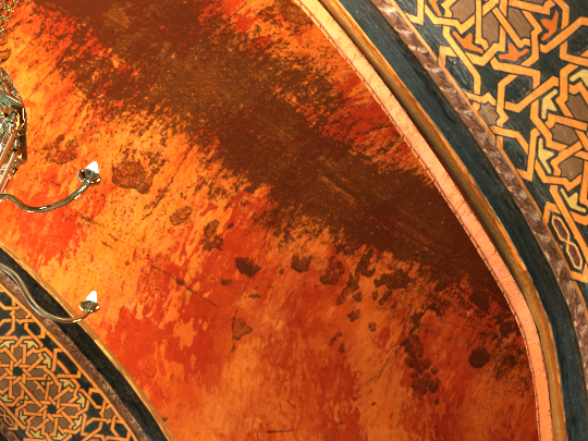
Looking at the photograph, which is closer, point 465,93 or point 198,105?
point 465,93

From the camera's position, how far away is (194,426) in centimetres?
486

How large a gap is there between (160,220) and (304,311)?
0.99 m

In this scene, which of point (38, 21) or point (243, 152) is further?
point (243, 152)

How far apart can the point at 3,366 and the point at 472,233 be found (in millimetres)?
2758

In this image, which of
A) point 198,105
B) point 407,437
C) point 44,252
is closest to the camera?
point 44,252

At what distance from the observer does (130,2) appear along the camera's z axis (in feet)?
16.3

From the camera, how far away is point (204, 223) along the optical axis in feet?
17.6

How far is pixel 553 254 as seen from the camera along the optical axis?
3318 mm

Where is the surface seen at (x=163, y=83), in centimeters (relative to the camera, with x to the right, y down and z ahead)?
(-65, -70, 518)

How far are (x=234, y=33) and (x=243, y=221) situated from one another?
1.05 meters

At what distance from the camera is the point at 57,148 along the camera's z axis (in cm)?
506

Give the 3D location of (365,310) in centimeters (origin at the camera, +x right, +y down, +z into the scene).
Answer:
(44, 56, 582)

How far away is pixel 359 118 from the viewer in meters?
5.36

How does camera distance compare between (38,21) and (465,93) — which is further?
(38,21)

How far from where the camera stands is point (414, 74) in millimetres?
3509

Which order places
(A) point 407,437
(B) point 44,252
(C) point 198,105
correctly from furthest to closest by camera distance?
(A) point 407,437 > (C) point 198,105 > (B) point 44,252

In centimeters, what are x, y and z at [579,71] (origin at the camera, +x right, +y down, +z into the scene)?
(97, -53, 316)

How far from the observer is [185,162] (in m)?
5.33

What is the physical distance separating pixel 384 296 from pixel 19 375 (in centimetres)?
203

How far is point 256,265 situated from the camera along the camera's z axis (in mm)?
5507

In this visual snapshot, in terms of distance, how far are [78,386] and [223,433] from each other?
0.74m

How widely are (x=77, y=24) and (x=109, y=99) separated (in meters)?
0.39
